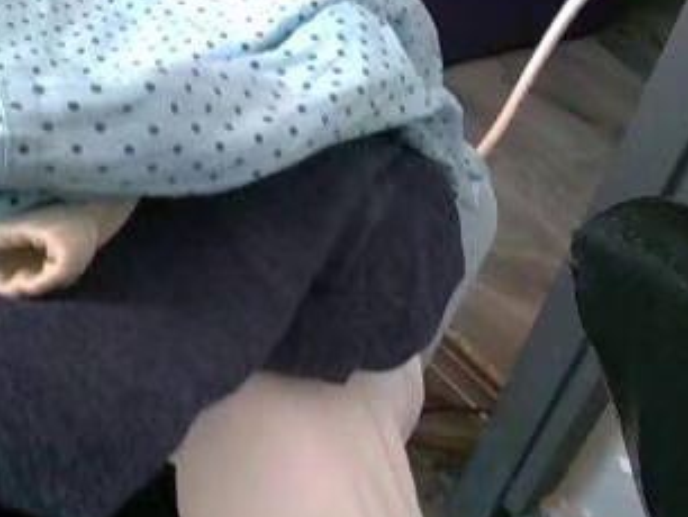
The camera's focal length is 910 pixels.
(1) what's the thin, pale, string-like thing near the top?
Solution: it looks like a cable or cord.
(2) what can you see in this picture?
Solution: a close-up of some bunched-up fabrics, including a dotted one, a dark one and a pale one, with a floor and a metal-looking frame off to the side.
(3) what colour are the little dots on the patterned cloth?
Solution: dark grey or black
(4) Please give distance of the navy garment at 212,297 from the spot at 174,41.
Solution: 7.2 cm.
